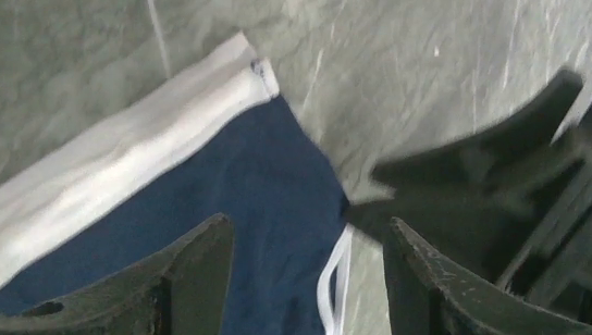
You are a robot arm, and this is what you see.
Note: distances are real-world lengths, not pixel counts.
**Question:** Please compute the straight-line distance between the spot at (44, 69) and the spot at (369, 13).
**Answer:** I get 16.5 centimeters.

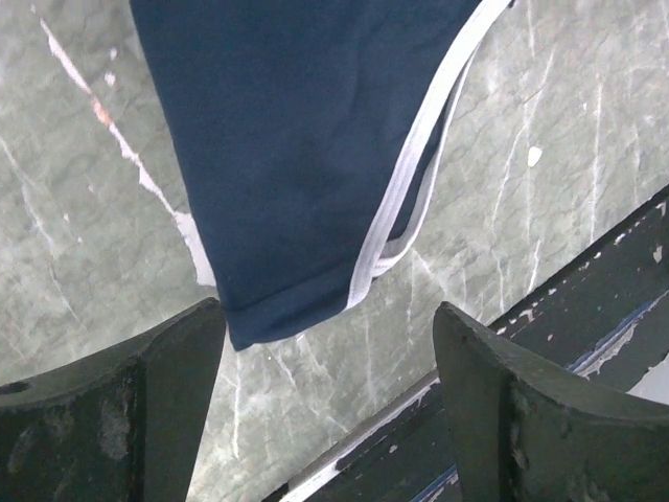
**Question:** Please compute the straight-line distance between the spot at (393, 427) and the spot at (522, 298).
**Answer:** I get 10.4 centimeters.

